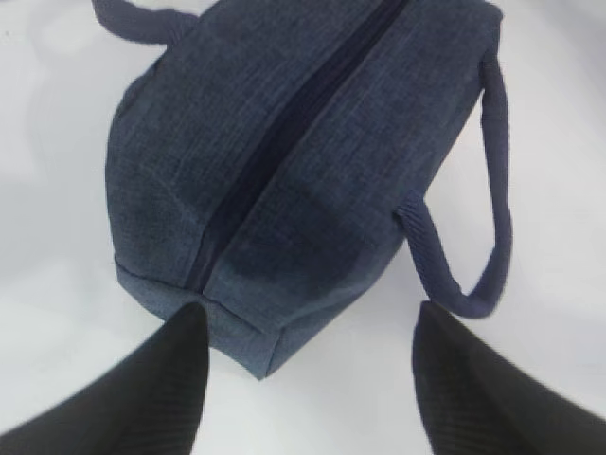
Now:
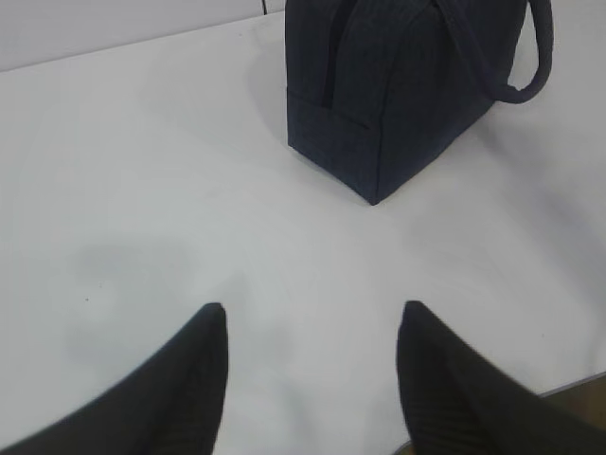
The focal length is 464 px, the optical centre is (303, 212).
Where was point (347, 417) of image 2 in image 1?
out of view
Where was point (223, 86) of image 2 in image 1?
[13, 164]
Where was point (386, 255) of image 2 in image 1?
out of view
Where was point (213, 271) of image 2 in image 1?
out of view
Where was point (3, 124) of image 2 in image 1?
out of view
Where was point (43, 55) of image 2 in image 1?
out of view
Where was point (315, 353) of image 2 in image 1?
out of view
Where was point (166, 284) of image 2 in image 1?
out of view
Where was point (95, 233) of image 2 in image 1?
out of view
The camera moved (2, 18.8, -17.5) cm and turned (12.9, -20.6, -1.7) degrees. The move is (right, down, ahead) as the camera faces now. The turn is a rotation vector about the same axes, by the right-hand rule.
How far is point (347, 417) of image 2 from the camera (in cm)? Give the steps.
Match in image 1: out of view, so can't triangulate
Estimated depth ~ 30.6 cm
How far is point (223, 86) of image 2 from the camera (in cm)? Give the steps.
Match in image 1: (13, 164)
Lens distortion: small
Without the rotation = (13, 164) rotated by (-12.9, 20.6, 1.7) degrees = (210, 264)
Shift in y = 264 - 86 = 178 px
Pixels from centre = 264 - 212 = 52 px
Depth = (focal length * move down - pixels from centre * move ahead) / shift = (464 * 18.8 - 52 * (-17.5)) / 178 = (8723.2 - (-910)) / 178 = 9633.2 / 178 = 54.1 cm
